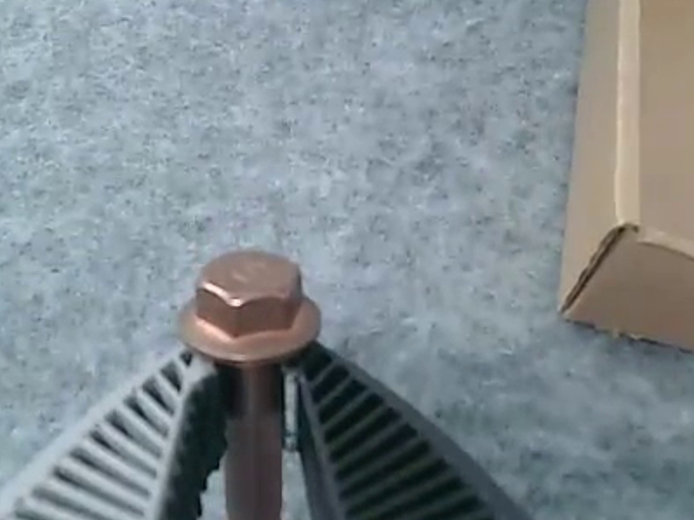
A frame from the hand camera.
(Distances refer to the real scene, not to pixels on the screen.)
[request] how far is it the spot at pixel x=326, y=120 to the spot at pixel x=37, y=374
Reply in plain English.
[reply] Straight-line distance, the spot at pixel x=326, y=120 to the spot at pixel x=37, y=374: 10.5 cm.
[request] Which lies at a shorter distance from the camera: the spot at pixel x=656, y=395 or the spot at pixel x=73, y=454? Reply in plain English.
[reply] Between the spot at pixel x=656, y=395 and the spot at pixel x=73, y=454, the lens is nearest to the spot at pixel x=73, y=454.
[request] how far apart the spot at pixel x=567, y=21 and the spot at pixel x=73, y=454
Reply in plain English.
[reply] distance from the spot at pixel x=567, y=21 to the spot at pixel x=73, y=454 is roughly 22.0 cm
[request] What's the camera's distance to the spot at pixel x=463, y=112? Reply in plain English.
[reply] From where the picture was taken, the spot at pixel x=463, y=112 is about 23.2 cm away.
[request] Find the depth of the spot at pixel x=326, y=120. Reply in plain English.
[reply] Measured from the camera, the spot at pixel x=326, y=120 is 22.6 cm away.
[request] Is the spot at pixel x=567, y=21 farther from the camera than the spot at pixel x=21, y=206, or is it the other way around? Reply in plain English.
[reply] Between the spot at pixel x=567, y=21 and the spot at pixel x=21, y=206, the one lying at greater depth is the spot at pixel x=567, y=21.
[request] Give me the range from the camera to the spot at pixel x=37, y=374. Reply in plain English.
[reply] The distance from the camera to the spot at pixel x=37, y=374 is 17.6 cm.
